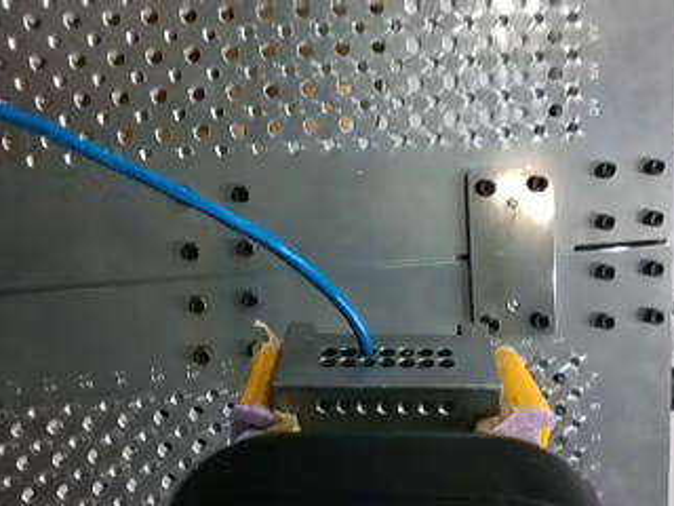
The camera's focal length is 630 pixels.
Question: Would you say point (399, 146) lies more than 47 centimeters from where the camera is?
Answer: no

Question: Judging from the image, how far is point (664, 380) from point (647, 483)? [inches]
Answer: 2.7 inches

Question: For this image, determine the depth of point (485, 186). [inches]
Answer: Roughly 14.1 inches.

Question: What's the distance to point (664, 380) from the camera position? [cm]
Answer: Close to 38.2 centimeters.

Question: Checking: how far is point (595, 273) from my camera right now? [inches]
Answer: Roughly 14.6 inches.

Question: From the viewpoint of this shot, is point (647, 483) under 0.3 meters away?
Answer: no

